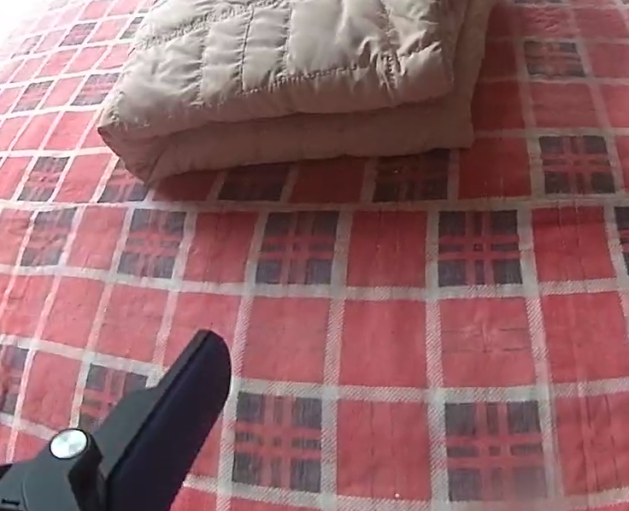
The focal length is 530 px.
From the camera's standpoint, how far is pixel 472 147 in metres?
0.258

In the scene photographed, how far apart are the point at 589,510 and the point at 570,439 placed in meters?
0.029

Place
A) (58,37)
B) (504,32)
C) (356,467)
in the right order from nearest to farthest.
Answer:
1. (356,467)
2. (504,32)
3. (58,37)

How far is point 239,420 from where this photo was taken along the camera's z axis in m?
0.211

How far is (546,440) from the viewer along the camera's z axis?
0.562 ft

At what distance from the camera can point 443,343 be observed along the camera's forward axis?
0.205 metres

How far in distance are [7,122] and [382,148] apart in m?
0.365

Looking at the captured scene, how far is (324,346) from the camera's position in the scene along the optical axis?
21.9 centimetres

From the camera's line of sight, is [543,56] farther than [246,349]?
Yes

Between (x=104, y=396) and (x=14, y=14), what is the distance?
2.106 feet

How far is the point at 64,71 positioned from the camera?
432 mm

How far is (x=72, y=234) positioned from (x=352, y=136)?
185 millimetres

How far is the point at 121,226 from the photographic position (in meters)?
0.294

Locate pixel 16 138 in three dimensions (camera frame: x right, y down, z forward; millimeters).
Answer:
(-264, -88, 389)

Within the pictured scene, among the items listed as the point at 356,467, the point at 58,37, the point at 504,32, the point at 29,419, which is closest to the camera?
the point at 356,467

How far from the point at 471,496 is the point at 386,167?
0.166 metres

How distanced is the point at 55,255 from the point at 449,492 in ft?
0.836

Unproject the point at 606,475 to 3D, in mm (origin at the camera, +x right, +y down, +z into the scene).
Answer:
(101, 85, 157)

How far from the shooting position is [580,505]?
0.154m

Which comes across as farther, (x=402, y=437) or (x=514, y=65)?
(x=514, y=65)

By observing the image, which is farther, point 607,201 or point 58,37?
point 58,37

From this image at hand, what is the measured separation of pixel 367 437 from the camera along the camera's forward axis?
19.3cm

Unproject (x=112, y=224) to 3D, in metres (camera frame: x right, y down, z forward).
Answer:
(-0.123, -0.015, 0.296)
